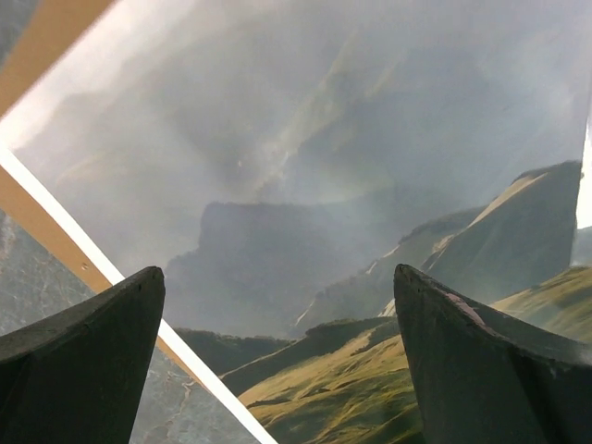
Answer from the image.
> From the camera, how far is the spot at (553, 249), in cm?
18.8cm
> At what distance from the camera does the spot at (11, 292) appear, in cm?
28.1cm
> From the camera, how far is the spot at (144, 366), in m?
0.125m
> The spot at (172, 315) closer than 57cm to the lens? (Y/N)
Y
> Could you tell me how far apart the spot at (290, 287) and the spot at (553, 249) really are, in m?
0.131m
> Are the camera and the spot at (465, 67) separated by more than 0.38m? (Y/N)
N
